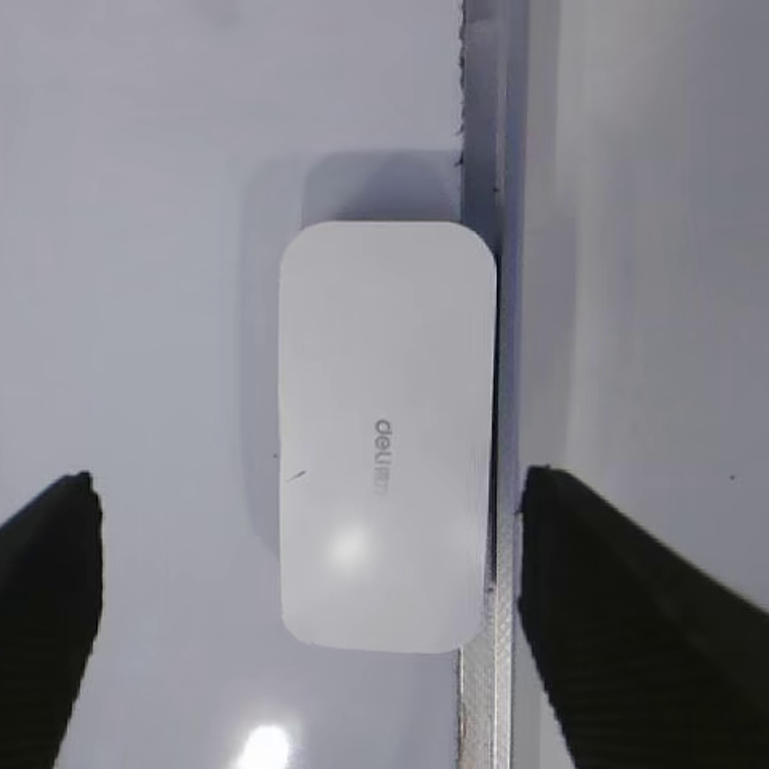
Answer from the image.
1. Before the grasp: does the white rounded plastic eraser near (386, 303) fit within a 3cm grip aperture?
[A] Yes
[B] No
B
